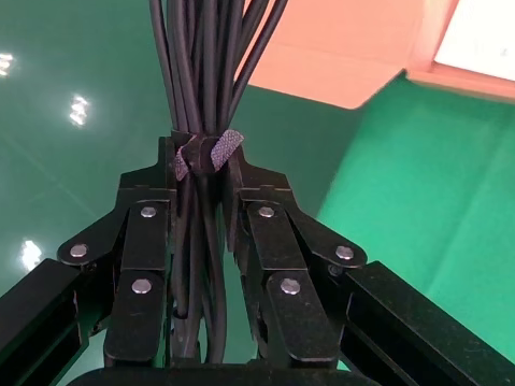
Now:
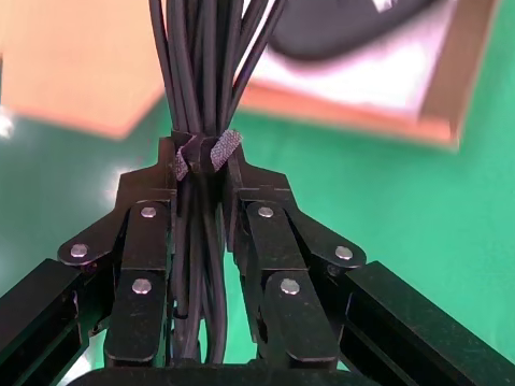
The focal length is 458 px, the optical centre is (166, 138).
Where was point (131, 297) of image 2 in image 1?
on the gripper
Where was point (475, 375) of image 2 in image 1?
on the gripper
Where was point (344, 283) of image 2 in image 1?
on the gripper
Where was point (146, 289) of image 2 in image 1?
on the gripper
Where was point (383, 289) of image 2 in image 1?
on the gripper
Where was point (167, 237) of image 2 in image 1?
on the gripper
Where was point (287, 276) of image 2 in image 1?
on the gripper
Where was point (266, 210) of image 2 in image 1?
on the gripper
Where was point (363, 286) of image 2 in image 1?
on the gripper
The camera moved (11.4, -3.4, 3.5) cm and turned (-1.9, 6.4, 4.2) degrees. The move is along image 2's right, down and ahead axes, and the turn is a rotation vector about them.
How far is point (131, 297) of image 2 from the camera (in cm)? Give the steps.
In image 1: it moves with the camera, so can't triangulate
Depth ~ 8.9 cm
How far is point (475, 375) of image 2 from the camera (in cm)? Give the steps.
In image 1: it moves with the camera, so can't triangulate
Depth ~ 7.6 cm
